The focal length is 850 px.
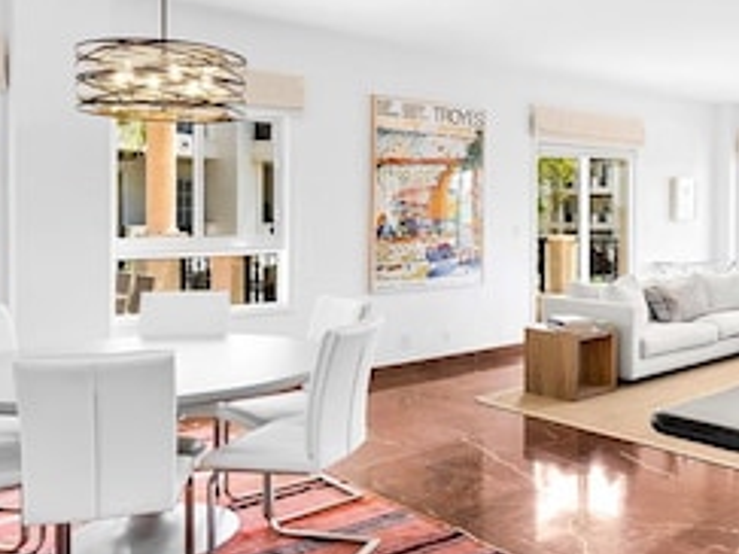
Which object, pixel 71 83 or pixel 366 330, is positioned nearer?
pixel 366 330

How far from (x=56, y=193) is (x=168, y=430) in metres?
2.69

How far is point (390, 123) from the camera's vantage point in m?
6.42

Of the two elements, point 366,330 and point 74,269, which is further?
point 74,269

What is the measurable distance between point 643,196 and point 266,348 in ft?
18.5

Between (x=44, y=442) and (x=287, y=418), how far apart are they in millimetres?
1006

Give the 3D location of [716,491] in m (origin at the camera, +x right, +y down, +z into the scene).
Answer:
(1.54, 0.95, 3.57)

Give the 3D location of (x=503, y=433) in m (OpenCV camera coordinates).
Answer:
(0.79, 0.88, 4.81)

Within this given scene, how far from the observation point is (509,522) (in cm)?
345

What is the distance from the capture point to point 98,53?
10.9ft

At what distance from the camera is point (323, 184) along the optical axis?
20.2ft

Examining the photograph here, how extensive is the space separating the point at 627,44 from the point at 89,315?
4079 millimetres

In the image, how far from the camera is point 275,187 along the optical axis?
19.8ft

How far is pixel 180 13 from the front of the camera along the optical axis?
18.0ft

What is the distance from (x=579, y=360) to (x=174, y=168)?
288cm

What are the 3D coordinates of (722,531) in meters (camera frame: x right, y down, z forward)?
(1.38, 0.99, 3.14)

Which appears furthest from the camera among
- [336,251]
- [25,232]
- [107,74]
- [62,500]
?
[336,251]

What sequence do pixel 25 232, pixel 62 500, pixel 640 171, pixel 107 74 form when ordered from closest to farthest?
pixel 62 500 → pixel 107 74 → pixel 25 232 → pixel 640 171

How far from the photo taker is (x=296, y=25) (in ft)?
19.4

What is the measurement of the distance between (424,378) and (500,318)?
1071 millimetres

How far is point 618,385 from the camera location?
5786 millimetres

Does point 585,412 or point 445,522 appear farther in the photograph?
point 585,412

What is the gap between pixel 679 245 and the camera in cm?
866
